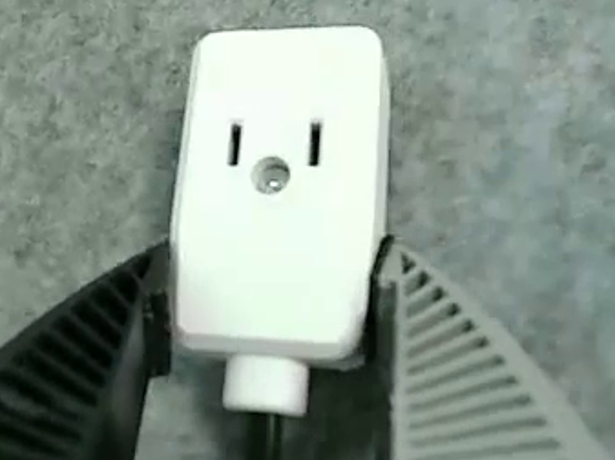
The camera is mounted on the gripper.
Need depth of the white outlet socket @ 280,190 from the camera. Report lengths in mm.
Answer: 121
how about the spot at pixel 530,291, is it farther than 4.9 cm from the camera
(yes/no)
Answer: Yes.
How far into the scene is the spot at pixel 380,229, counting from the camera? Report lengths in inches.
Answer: 4.7
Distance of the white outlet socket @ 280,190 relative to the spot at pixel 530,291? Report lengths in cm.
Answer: 3.8
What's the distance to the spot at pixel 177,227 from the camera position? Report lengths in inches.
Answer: 4.8
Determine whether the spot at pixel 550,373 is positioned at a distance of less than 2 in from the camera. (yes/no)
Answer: No.
